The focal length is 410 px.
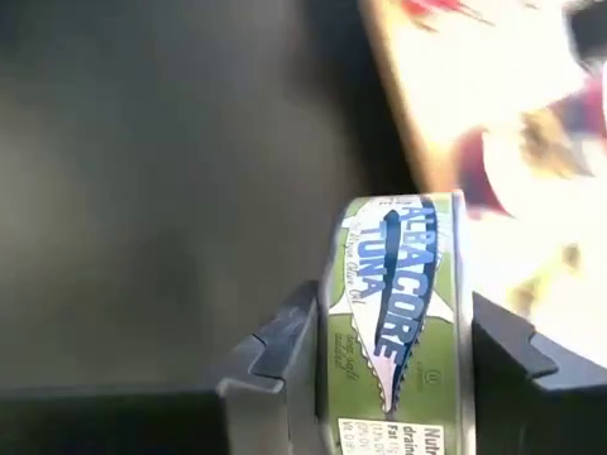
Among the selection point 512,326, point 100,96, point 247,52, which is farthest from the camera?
point 247,52

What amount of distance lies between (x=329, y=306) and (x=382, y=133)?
24.6cm

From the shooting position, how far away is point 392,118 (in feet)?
1.038

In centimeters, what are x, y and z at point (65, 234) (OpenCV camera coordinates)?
(-11.1, 0.3, 20.4)

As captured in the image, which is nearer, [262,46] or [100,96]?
[100,96]

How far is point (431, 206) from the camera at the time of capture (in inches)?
3.71

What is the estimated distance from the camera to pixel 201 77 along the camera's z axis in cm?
24.4

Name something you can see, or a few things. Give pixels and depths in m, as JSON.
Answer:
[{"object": "tuna can", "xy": [397, 321], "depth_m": 0.082}]

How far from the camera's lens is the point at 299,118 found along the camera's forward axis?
10.78 inches

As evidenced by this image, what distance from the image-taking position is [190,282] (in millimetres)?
229

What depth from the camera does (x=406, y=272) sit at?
8.4 cm

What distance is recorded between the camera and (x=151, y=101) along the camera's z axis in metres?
0.229

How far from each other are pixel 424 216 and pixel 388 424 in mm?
45

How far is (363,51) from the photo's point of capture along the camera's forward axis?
0.308 m

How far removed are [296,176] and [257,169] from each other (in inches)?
1.07

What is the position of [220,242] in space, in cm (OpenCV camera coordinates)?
(-4.6, 0.8, 24.0)

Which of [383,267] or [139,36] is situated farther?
[139,36]

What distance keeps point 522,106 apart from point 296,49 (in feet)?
0.656
